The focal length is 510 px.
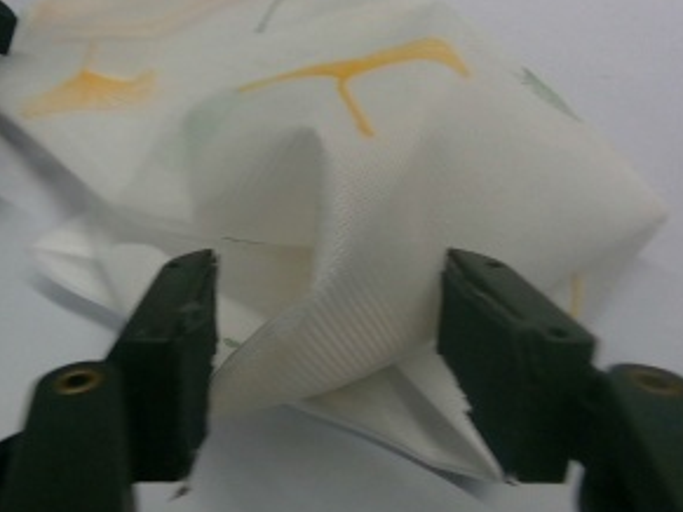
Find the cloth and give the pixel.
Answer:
[350,179]

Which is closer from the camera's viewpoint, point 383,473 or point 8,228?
point 383,473

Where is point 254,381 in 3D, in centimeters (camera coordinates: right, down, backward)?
(-1.6, 2.3, -9.4)

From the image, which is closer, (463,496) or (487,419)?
(487,419)

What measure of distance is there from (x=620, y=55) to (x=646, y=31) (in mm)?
26

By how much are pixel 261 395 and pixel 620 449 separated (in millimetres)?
58

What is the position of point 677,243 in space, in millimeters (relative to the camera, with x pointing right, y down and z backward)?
(115, -4, -188)

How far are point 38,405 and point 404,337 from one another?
68mm

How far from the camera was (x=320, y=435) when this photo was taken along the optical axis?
0.482ft

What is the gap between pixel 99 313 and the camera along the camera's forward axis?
17.0 cm

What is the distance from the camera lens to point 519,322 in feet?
0.255

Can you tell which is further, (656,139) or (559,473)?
(656,139)

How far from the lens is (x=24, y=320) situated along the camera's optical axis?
168 millimetres

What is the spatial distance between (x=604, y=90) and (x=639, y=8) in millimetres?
76

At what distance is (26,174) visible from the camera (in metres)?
0.206

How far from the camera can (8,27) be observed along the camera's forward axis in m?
0.215

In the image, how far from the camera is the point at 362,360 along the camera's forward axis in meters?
0.101

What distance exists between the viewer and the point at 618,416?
0.066 m
